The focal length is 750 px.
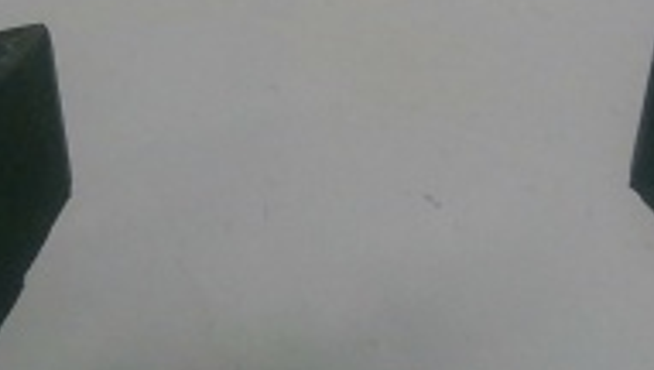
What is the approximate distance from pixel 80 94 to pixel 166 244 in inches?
2.13

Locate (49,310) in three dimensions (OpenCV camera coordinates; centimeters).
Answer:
(-5.8, 2.6, 15.7)

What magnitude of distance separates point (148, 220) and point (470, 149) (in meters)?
0.089

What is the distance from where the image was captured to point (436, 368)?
16.2 cm

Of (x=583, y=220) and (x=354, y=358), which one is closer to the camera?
(x=354, y=358)

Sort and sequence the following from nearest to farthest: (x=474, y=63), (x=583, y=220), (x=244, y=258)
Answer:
(x=244, y=258)
(x=583, y=220)
(x=474, y=63)

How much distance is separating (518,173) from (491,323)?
4.9cm

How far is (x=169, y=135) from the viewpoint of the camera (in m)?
0.193

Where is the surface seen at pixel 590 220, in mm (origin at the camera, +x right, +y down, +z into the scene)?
(68, 9, 196)

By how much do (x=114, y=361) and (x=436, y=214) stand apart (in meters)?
0.084

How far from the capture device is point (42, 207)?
95 millimetres

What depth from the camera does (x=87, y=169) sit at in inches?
7.15

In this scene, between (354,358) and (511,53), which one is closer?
(354,358)

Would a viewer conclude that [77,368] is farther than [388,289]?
No

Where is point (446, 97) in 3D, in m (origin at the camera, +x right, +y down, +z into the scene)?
(0.035, -0.026, 0.218)

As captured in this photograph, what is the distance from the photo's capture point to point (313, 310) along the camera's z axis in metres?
0.167

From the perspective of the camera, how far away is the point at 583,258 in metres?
0.187

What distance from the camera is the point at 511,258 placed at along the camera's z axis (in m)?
0.184

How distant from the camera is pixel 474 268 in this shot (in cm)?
18.0

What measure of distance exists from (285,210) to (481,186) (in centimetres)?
5.3

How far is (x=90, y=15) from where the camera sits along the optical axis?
0.219 meters

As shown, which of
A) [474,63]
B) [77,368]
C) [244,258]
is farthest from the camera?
[474,63]

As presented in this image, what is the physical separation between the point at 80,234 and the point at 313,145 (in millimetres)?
64
